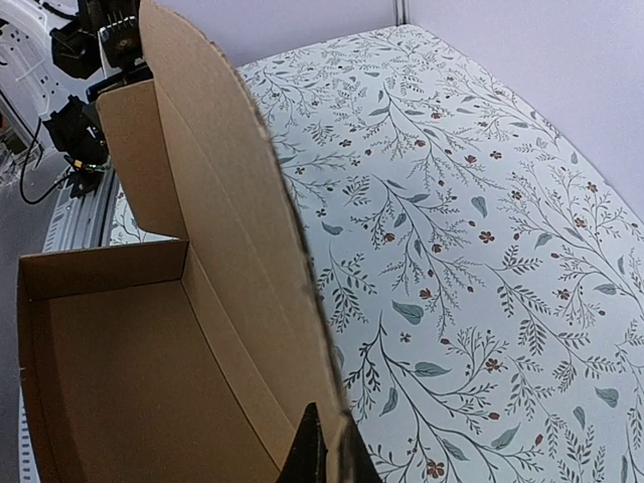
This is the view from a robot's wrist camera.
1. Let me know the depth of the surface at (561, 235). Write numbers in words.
Thirty-three centimetres
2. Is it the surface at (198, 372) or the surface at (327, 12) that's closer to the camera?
The surface at (198, 372)
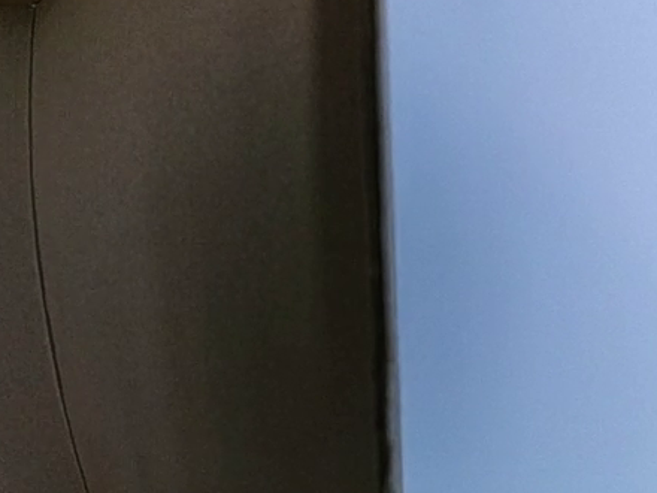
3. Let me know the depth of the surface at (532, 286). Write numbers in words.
Thirty-four centimetres
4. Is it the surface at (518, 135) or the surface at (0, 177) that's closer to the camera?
The surface at (0, 177)
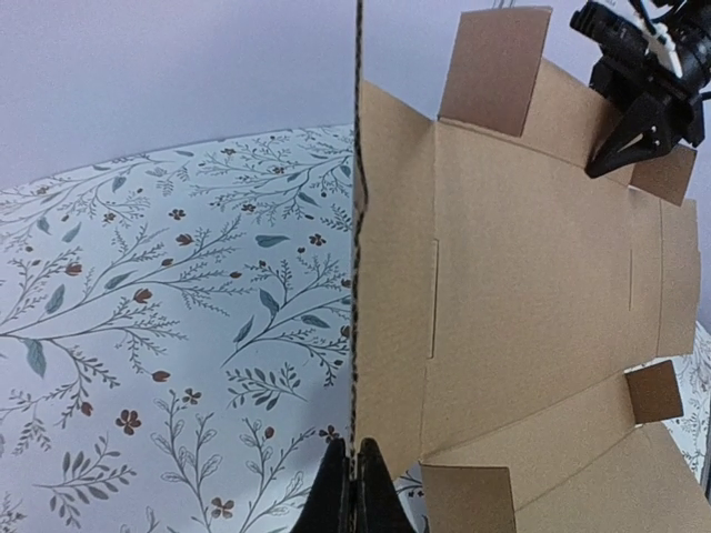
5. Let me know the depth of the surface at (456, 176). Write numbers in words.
Nineteen centimetres
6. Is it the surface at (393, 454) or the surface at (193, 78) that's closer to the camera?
The surface at (393, 454)
